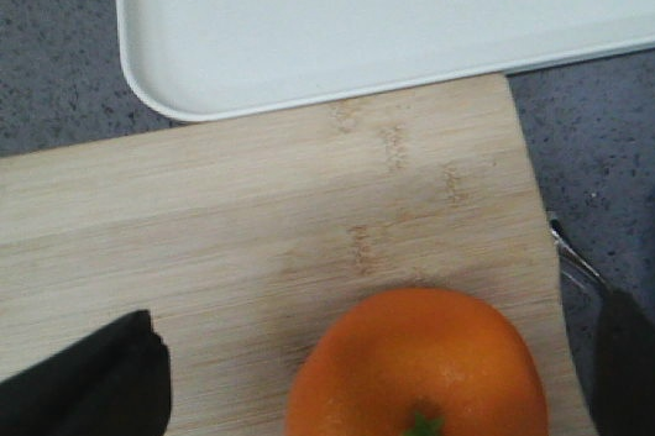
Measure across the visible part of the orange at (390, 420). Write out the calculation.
Actual size ≈ 7.1 cm
Endpoints: (286, 420), (546, 420)
Size in pixels = 546 − 286 = 260 px
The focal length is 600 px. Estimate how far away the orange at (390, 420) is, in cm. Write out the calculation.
Distance = focal length × actual size / size in pixels = 600 × 7.1 / 260 = 16.4 cm
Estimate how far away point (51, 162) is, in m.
0.229
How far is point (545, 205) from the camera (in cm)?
24.3
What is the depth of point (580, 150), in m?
0.250
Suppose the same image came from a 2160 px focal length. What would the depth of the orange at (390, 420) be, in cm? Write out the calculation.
Distance = focal length × actual size / size in pixels = 2160 × 7.1 / 260 = 59.0 cm
